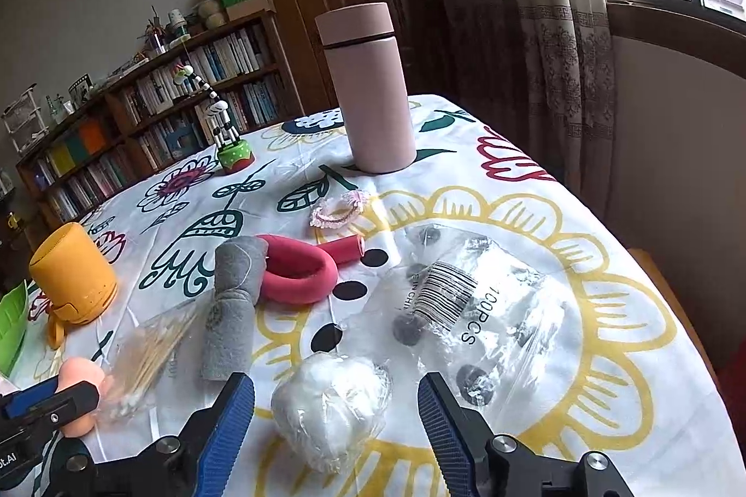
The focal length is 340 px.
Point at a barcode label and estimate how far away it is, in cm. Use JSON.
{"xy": [446, 288], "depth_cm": 15.5}
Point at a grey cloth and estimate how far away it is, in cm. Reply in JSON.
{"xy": [240, 259], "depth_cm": 18.6}
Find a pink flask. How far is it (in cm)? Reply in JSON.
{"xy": [362, 52], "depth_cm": 22.0}
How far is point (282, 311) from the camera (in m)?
0.203
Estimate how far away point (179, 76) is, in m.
0.322
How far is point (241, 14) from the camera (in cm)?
101.8
